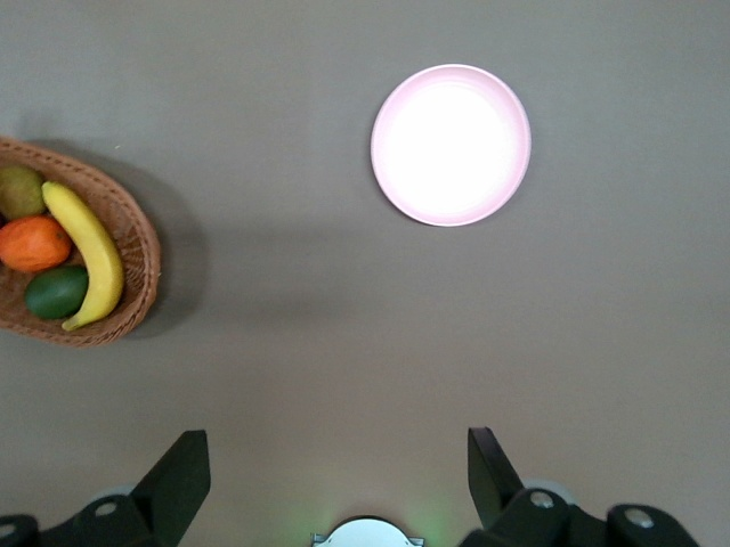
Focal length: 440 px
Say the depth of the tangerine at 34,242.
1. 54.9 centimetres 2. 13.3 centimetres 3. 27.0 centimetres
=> 1. 54.9 centimetres
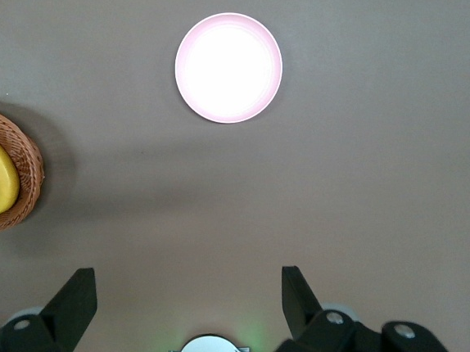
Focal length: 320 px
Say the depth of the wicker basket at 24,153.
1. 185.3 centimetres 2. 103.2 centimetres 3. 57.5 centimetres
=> 3. 57.5 centimetres
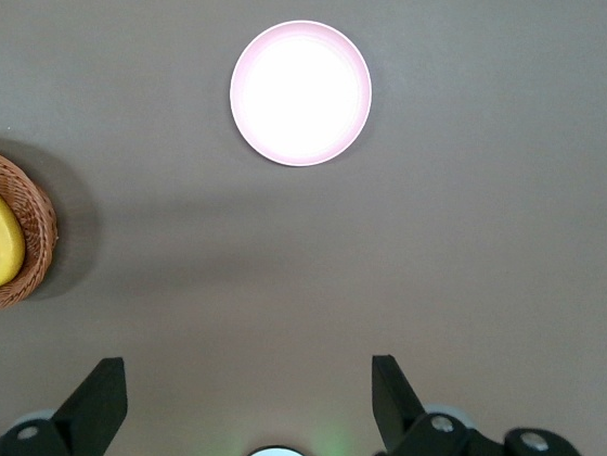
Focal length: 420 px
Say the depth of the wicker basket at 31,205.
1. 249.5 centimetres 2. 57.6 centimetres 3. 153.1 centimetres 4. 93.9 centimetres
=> 2. 57.6 centimetres
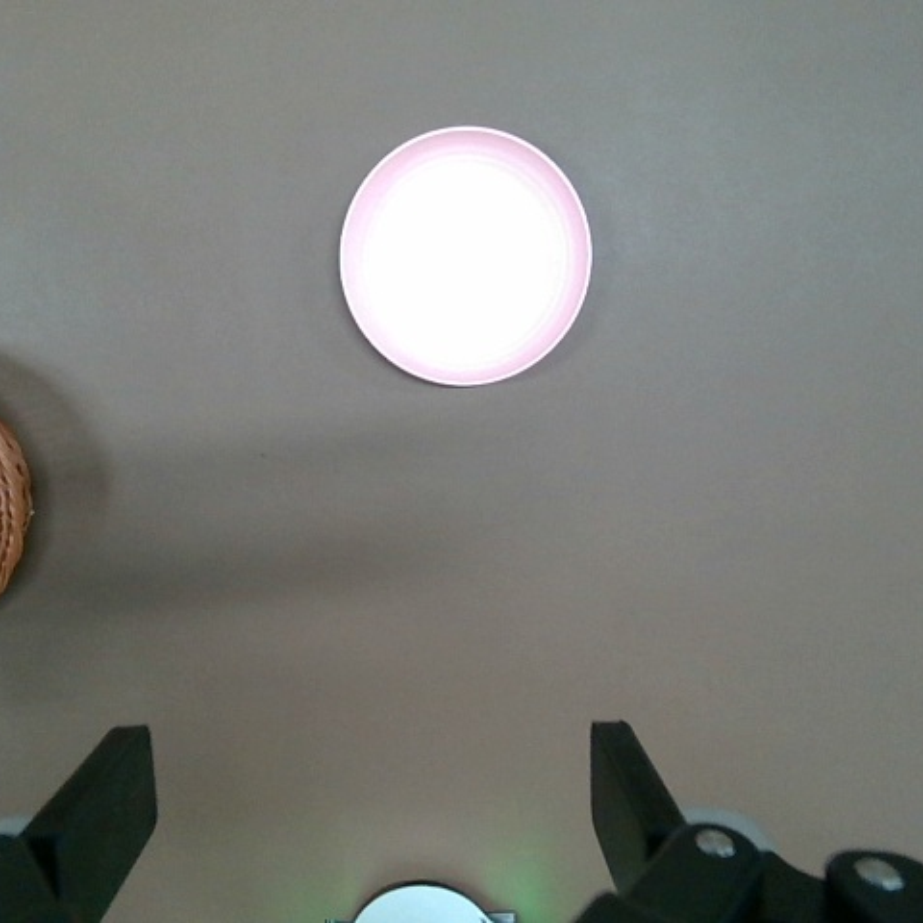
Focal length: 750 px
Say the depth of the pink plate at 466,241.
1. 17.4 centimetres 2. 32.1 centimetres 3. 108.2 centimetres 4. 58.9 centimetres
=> 4. 58.9 centimetres
